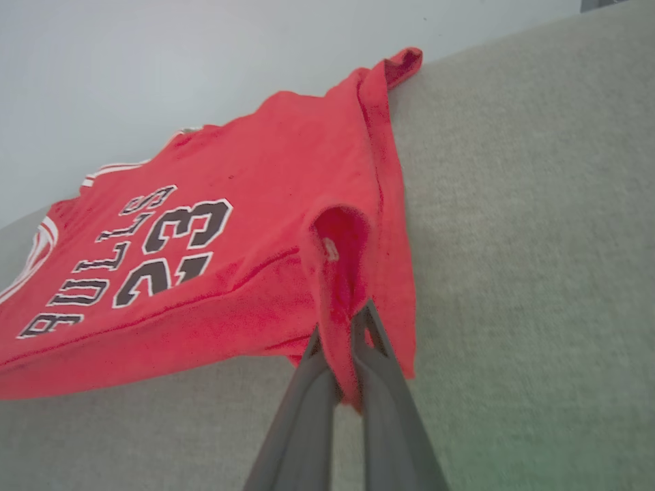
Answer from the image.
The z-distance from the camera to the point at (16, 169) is 64.4 cm.
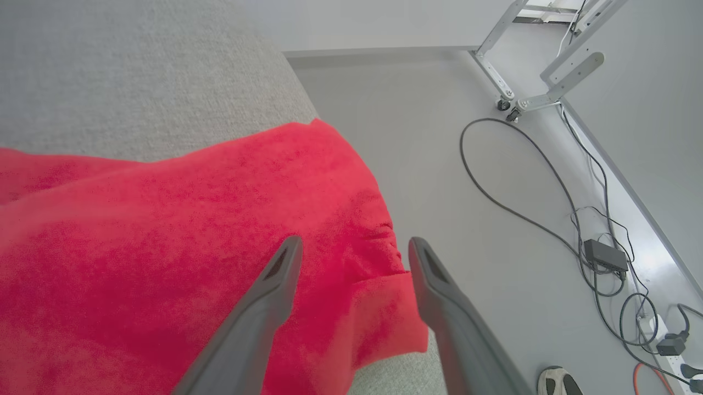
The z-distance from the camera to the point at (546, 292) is 53.6 cm.
